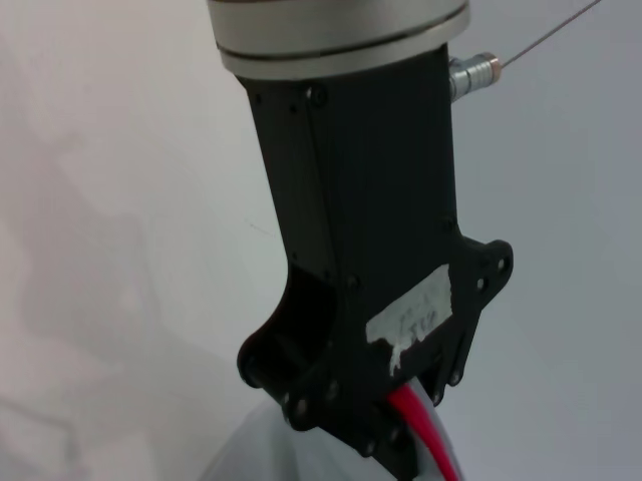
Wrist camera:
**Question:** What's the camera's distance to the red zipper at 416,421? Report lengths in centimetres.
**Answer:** 18.9 centimetres

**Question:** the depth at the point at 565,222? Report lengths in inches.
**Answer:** 18.2 inches

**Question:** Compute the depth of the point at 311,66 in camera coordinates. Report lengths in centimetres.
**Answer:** 12.1 centimetres

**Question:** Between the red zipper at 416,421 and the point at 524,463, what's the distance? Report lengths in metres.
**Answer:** 0.280 metres

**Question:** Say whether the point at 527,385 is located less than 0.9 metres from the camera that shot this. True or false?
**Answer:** True

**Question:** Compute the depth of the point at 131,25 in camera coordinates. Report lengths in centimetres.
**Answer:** 39.4 centimetres

